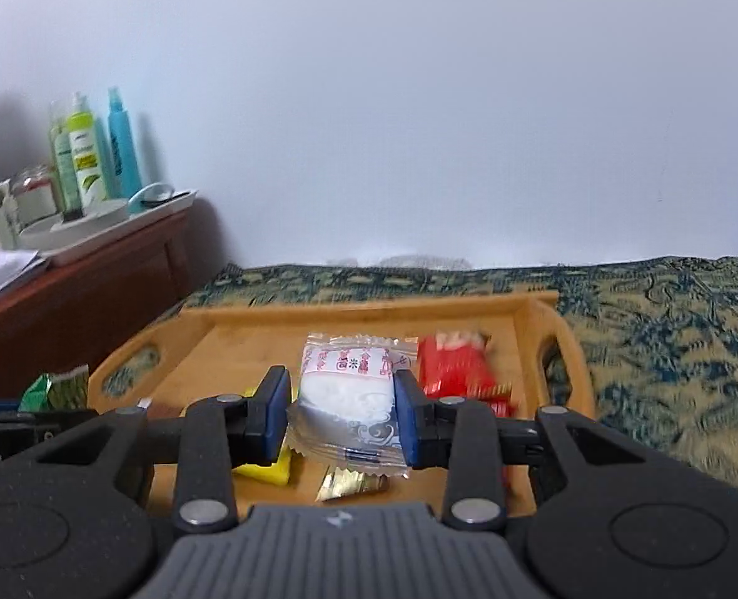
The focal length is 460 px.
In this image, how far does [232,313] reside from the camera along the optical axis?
457mm

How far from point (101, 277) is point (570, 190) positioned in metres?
0.600

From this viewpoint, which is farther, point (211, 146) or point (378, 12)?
point (211, 146)

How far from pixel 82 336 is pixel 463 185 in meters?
0.514

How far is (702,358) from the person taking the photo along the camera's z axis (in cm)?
30.0

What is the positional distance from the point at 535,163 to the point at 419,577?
1.941 feet

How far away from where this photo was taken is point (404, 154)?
0.600m

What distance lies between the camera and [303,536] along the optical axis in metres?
0.054

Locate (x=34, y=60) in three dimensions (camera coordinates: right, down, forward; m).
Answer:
(-0.686, -0.480, 0.679)

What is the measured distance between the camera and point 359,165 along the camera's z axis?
0.624 meters

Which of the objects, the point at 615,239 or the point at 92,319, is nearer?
the point at 92,319

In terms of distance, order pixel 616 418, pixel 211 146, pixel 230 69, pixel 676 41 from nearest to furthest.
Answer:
pixel 616 418 < pixel 676 41 < pixel 230 69 < pixel 211 146

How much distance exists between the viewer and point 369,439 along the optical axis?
131 mm

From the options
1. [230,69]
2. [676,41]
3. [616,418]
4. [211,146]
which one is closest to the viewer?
[616,418]

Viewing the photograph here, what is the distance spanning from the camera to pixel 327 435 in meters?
0.134

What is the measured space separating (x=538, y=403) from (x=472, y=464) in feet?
0.735

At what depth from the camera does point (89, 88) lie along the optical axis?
676 millimetres

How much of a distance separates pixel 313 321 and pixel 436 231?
0.268 m

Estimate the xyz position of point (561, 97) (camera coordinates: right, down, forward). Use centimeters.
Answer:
(24.8, -25.1, 51.6)

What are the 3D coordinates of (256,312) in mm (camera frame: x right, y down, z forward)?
(-111, 13, 450)

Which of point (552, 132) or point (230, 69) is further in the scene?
point (230, 69)

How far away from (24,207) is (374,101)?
0.586 metres

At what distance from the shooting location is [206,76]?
62.0 cm
